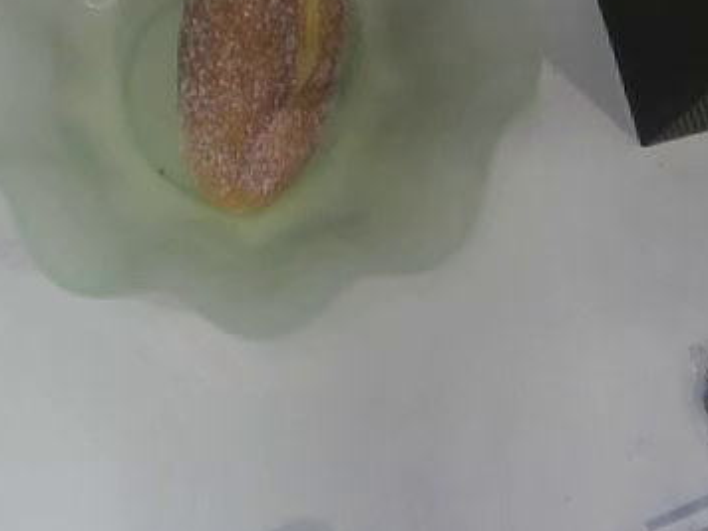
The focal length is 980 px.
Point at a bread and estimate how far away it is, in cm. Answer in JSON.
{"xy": [267, 12], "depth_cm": 34.4}
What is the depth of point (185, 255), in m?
0.385
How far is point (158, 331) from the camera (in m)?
0.399
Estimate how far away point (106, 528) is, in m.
0.391
